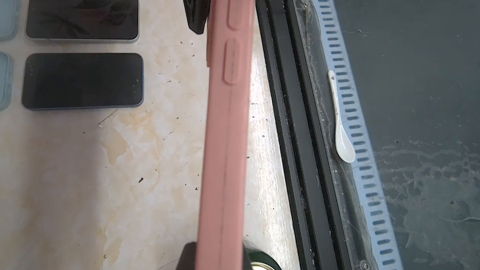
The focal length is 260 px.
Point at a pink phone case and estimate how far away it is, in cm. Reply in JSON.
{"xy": [219, 251], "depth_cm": 5.8}
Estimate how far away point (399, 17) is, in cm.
43.2
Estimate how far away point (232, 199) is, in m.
0.060
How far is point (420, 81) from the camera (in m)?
0.402
